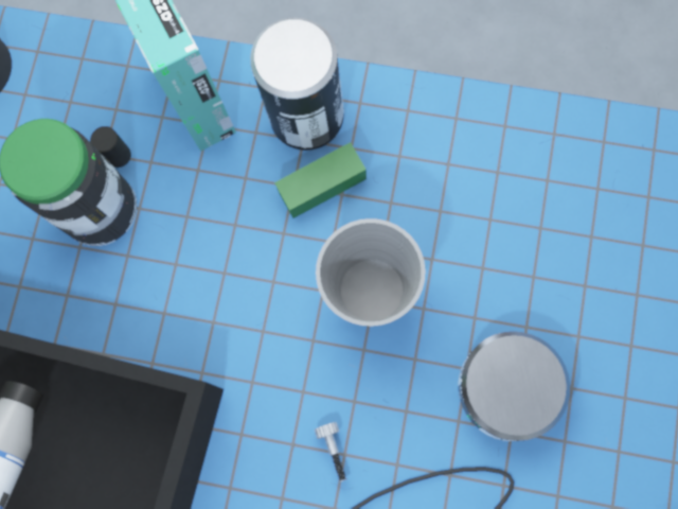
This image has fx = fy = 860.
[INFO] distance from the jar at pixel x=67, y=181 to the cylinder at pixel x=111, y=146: 0.113 m
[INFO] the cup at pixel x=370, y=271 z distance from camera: 0.724 m
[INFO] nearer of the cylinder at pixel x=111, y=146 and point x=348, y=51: the cylinder at pixel x=111, y=146
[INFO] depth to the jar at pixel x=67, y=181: 0.614 m
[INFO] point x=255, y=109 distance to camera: 0.767 m
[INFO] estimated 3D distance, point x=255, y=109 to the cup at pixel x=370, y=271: 0.181 m
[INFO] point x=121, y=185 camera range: 0.703 m
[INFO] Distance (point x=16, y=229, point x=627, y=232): 0.528 m
